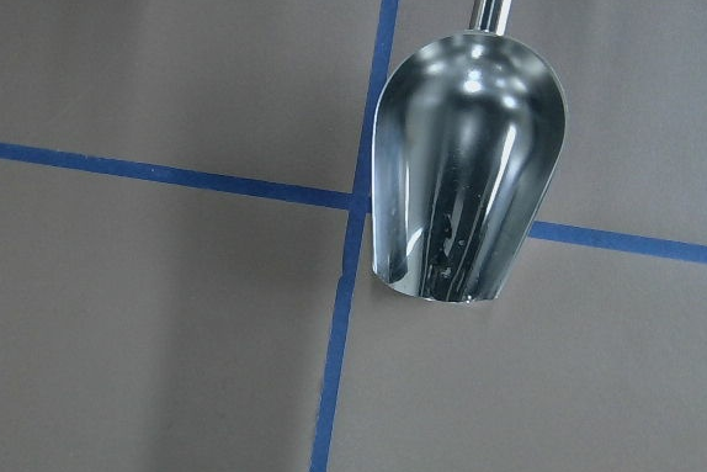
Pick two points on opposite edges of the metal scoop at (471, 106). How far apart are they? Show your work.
Actual size: about 9.3 cm
Edge pixels: (379, 101), (564, 113)
Size in pixels = sqrt((564 - 379)^2 + (113 - 101)^2) = 185 px
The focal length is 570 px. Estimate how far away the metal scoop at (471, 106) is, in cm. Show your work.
Distance from the camera = focal length * actual size / size in pixels = 570 * 9.3 / 185 = 28.7 cm
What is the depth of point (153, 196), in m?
0.347
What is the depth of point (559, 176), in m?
0.326
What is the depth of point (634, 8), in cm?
32.3
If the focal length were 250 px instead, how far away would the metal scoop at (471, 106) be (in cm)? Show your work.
Distance from the camera = focal length * actual size / size in pixels = 250 * 9.3 / 185 = 12.6 cm
